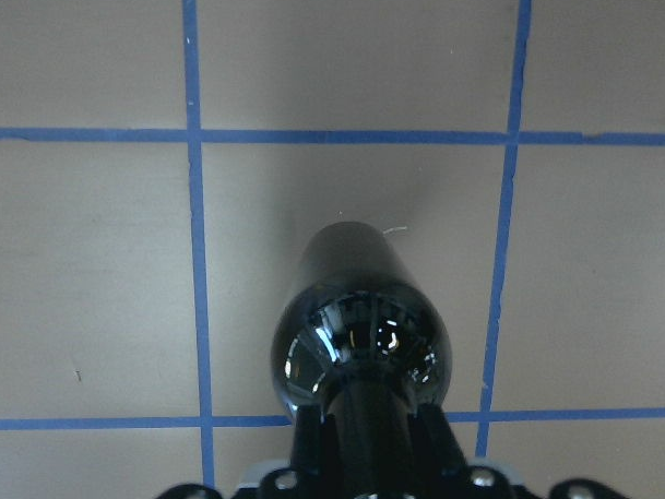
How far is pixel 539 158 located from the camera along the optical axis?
39.3 cm

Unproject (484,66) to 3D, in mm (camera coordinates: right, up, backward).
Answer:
(112, 136, -376)

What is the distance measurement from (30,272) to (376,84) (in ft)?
1.00

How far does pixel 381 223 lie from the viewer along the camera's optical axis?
397 mm

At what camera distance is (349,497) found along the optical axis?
0.11 m

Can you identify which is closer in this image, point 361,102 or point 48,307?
point 361,102

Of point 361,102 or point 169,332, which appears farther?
point 169,332

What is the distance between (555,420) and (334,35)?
37.2 cm

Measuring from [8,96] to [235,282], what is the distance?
21.2 centimetres

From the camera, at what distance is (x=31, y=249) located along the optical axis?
1.282 feet

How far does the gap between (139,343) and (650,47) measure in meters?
0.46

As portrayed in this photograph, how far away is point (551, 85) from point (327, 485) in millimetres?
358

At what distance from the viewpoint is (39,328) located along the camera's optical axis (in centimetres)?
40.6

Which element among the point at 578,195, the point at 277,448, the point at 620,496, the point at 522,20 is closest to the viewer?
the point at 620,496

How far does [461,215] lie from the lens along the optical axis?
400 millimetres

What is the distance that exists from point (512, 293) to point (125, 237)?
31.4 cm

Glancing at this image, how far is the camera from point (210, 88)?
0.37m

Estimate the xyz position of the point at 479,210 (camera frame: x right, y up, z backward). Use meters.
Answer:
(0.116, 0.031, -0.400)

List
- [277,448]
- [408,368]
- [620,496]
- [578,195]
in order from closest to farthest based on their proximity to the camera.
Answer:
[620,496] < [408,368] < [578,195] < [277,448]

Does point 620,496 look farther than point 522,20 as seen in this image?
No

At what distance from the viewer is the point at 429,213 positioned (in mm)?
399

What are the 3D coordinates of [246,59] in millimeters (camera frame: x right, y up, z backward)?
(-63, 138, -367)

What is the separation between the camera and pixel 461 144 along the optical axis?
38.8cm
